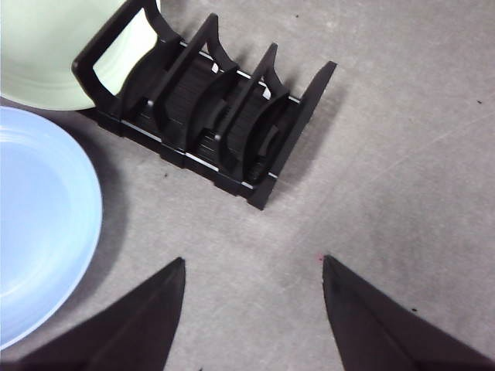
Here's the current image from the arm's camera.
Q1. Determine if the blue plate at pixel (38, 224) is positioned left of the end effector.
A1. yes

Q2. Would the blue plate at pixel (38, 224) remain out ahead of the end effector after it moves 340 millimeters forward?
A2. no

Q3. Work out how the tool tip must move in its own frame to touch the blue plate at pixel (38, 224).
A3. left by 176 millimeters / down by 61 millimeters / forward by 150 millimeters

